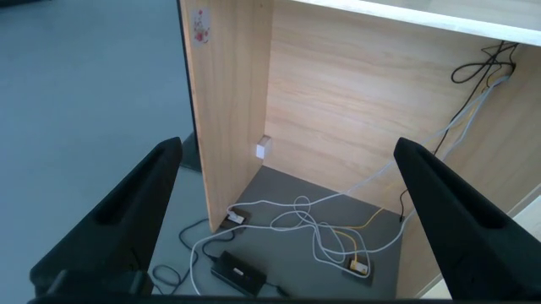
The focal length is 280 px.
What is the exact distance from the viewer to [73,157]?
1.44 metres

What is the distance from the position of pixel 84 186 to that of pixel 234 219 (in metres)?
0.74

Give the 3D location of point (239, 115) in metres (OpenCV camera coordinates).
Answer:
(-0.116, -0.141, 0.996)

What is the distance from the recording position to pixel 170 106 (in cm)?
177.3

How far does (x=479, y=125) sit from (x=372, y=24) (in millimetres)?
456

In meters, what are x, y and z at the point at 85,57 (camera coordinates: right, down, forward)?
(-1.450, -0.759, 2.150)

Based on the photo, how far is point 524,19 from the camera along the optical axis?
422mm

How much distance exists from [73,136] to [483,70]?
189.7cm

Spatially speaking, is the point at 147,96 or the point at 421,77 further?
the point at 147,96

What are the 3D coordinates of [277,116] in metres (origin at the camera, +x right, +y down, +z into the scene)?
(0.024, -0.167, 1.231)

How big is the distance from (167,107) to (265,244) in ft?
3.62

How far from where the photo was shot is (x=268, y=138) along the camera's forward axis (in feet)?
4.27

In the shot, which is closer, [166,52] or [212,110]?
[212,110]

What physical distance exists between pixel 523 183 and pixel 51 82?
2504 mm

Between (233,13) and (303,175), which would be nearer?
(233,13)

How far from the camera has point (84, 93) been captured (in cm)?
183.6

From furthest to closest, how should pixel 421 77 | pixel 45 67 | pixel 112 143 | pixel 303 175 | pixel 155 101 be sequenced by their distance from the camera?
1. pixel 45 67
2. pixel 155 101
3. pixel 112 143
4. pixel 303 175
5. pixel 421 77

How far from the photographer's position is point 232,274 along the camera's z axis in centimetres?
102.0

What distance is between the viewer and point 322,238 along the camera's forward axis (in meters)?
1.19

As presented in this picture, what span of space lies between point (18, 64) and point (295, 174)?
7.263 feet

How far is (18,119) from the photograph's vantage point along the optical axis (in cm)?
161.6

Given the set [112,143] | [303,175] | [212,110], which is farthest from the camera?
[112,143]

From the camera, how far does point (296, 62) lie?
1.05 m
